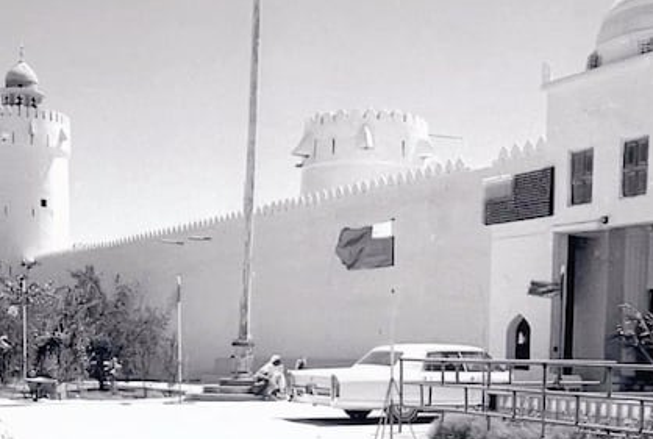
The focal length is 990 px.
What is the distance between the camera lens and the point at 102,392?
908 inches

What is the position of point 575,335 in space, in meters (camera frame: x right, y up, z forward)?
(4.56, -2.12, 18.32)

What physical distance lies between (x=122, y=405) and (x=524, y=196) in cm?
863

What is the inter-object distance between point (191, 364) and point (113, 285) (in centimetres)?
639

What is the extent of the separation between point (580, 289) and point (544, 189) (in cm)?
194

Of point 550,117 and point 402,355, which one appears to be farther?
point 550,117

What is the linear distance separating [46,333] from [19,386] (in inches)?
58.5

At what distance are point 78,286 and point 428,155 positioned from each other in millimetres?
12784

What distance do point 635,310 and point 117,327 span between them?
736 inches

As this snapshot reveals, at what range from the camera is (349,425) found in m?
14.3

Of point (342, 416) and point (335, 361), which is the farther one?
point (335, 361)

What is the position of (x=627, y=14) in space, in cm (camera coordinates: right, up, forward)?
(562, 383, 1862)

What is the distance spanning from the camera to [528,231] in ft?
60.8

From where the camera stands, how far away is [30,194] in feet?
132

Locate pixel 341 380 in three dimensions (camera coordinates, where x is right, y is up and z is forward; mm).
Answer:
(219, -2406, 14854)

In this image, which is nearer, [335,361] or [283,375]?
[283,375]

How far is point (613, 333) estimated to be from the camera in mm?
17801

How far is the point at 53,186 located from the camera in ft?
134

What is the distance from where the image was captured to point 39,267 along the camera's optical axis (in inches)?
1623

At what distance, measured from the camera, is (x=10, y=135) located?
3956 cm

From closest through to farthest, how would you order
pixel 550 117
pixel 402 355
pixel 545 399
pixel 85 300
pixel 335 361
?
pixel 545 399, pixel 402 355, pixel 550 117, pixel 335 361, pixel 85 300

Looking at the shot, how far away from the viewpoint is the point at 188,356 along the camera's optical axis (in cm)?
3290

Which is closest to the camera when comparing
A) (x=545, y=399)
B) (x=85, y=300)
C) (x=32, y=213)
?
(x=545, y=399)
